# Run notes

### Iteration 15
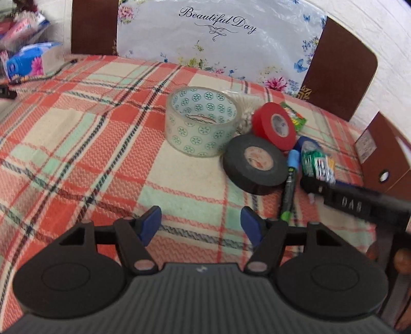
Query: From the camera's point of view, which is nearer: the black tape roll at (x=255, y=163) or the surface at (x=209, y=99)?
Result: black tape roll at (x=255, y=163)
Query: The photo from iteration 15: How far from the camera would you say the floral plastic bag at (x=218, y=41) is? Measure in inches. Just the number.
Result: 13.9
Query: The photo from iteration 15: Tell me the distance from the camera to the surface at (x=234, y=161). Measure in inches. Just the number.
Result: 7.5

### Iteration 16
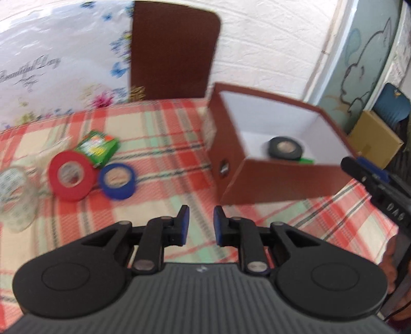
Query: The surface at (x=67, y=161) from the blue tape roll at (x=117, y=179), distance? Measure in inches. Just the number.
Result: 3.1
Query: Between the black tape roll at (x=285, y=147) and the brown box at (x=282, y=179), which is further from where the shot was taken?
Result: black tape roll
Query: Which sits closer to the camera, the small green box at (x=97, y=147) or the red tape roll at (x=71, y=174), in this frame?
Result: red tape roll

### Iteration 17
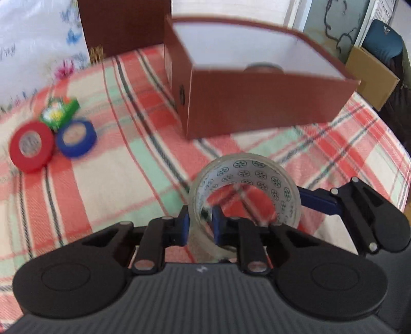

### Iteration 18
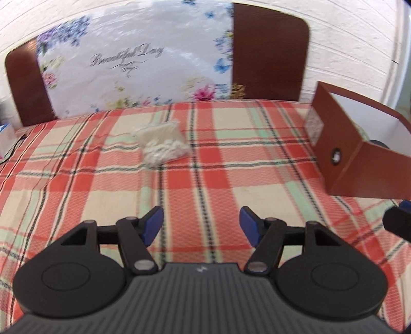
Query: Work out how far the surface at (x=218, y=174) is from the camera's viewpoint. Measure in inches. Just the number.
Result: 10.1
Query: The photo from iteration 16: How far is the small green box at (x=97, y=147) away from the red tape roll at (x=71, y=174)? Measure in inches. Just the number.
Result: 2.7
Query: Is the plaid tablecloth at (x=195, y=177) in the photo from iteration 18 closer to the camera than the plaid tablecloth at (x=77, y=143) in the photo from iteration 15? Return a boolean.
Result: False
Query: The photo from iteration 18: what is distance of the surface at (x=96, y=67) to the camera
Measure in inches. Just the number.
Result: 13.5
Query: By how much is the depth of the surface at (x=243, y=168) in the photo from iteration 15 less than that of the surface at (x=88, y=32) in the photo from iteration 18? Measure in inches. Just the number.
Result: 3.8
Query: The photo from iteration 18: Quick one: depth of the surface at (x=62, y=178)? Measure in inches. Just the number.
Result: 9.6
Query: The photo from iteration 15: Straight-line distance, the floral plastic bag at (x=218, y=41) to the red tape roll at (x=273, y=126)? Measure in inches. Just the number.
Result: 10.0
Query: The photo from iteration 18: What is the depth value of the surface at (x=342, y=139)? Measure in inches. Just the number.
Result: 8.0
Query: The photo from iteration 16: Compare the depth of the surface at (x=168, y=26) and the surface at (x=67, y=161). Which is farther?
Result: surface at (x=168, y=26)
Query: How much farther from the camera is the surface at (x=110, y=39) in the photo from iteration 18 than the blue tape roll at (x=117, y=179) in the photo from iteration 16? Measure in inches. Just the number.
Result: 2.7
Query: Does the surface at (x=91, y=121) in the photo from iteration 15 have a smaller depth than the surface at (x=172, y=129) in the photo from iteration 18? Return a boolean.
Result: True
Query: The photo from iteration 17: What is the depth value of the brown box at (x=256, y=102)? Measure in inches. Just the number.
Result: 7.6
